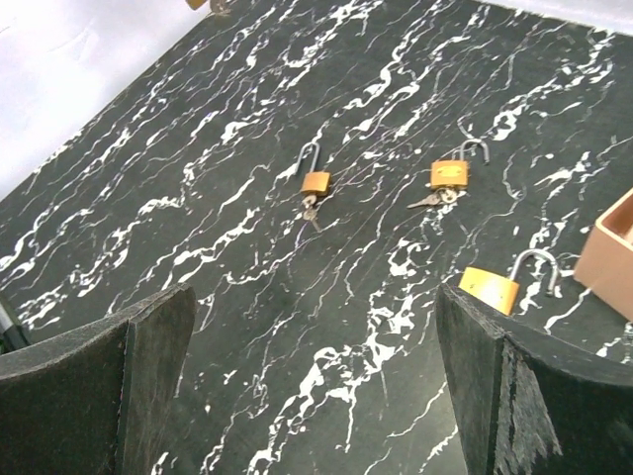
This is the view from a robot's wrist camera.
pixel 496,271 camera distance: 15.3 in
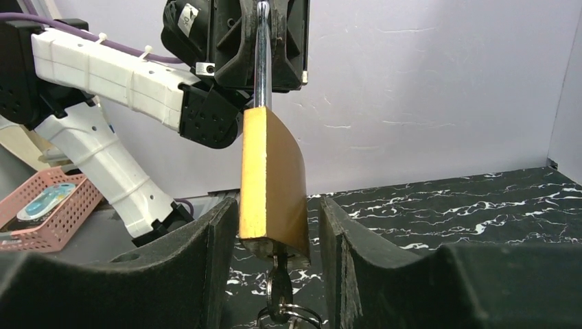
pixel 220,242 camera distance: 4.3 in
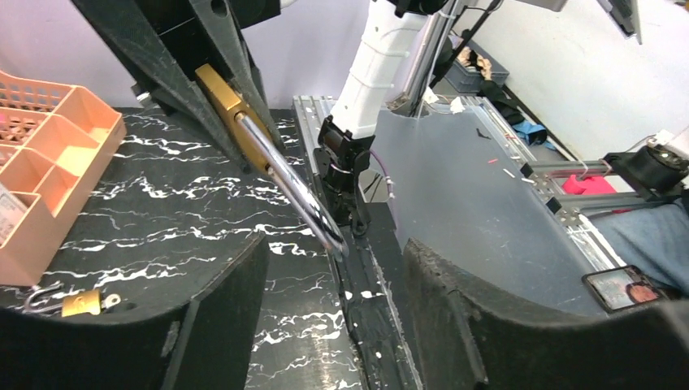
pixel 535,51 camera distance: 99.1 in
